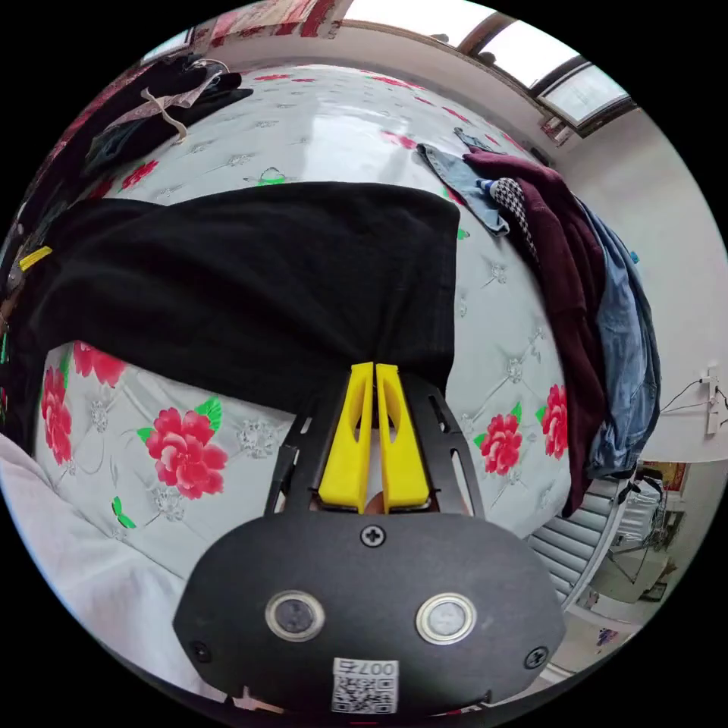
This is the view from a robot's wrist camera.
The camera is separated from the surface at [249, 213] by 17.5 cm.
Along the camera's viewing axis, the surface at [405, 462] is 7.0 cm out.
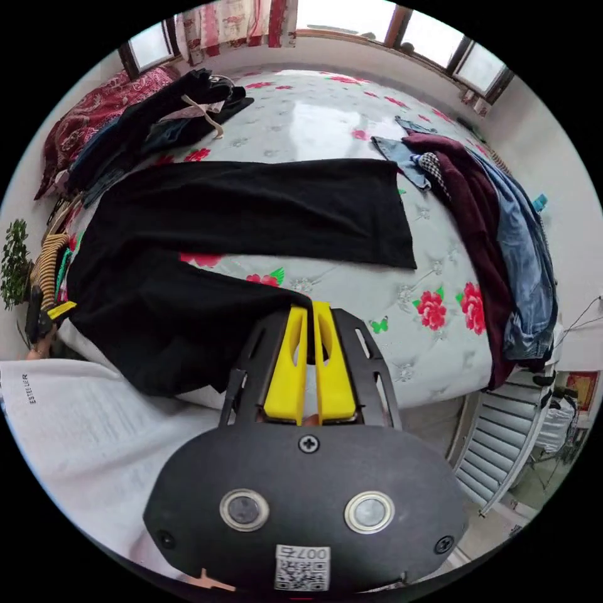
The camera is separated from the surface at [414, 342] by 31.3 cm.
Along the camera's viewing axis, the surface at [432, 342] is 31.5 cm out.
